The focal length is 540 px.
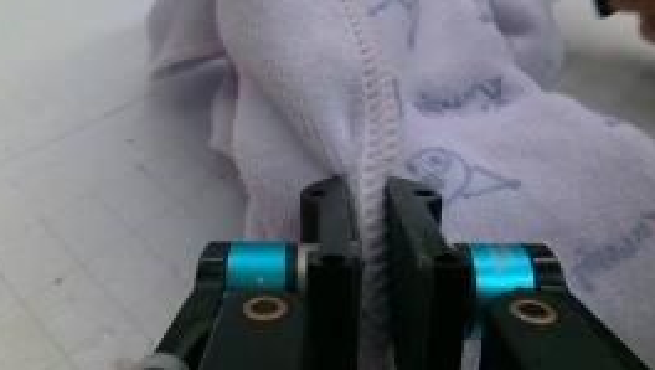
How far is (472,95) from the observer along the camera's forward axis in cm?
18.2

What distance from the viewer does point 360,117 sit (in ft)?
0.417

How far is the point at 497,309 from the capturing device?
0.072 metres

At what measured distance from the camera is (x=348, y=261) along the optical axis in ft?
0.257

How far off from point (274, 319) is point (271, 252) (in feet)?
0.060

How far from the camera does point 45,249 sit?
17.1 cm

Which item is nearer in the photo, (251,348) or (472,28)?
(251,348)

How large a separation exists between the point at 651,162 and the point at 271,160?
0.299 ft

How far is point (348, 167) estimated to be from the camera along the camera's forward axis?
0.118m

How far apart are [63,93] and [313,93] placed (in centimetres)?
15.1

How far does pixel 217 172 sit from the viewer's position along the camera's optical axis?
0.206 meters

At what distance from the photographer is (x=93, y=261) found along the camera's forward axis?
171 millimetres

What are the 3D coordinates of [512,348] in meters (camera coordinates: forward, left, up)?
(0.064, -0.022, -0.020)

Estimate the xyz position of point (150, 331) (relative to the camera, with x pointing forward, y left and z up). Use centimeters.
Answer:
(15.8, 5.3, -4.4)

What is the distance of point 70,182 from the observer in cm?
19.2

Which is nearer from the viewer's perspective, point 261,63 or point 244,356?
point 244,356

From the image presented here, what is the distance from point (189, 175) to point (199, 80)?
5.9 centimetres

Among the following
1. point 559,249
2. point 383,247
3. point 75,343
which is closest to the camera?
point 383,247

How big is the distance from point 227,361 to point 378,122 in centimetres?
7.9

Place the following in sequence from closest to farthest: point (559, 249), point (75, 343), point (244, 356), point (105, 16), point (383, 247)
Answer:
point (244, 356) < point (383, 247) < point (559, 249) < point (75, 343) < point (105, 16)

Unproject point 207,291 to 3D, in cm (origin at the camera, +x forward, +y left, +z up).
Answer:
(7.9, 1.8, -1.6)

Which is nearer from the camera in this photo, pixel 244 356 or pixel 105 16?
pixel 244 356

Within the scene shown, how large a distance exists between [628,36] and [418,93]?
0.232 meters
